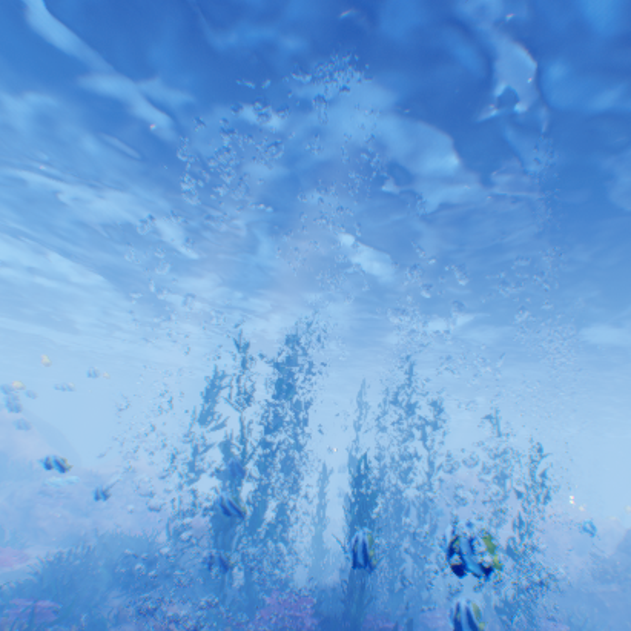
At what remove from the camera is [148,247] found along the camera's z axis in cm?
2126

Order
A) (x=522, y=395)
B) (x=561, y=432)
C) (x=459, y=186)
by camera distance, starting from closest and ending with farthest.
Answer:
1. (x=459, y=186)
2. (x=522, y=395)
3. (x=561, y=432)

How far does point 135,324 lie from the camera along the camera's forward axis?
114 feet

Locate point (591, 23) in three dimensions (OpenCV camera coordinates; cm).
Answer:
(469, -483, 885)

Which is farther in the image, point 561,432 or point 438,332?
point 561,432

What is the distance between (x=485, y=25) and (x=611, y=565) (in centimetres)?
1659

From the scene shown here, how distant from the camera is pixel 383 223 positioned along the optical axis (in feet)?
53.5

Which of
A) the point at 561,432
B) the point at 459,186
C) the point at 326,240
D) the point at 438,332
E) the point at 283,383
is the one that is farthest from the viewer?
the point at 561,432

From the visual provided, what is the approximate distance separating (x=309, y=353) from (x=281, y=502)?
4370mm

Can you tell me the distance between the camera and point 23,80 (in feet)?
41.6

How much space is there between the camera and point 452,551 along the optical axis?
4636mm

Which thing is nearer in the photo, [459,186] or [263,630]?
[263,630]

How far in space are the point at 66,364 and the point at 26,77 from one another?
54.0m

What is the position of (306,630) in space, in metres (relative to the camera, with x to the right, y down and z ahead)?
(-0.20, 6.79, 9.73)

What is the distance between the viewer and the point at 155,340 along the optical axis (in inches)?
1534

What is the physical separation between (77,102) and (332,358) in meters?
25.9

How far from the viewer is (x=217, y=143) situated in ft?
45.1

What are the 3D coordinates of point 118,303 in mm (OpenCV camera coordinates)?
(-11553, -482, 30149)

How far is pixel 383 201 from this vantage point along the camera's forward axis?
15.1 meters

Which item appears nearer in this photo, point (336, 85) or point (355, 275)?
point (336, 85)

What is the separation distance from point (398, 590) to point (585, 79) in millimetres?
13504

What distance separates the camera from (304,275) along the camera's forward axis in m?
21.6

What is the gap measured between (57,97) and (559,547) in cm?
2697
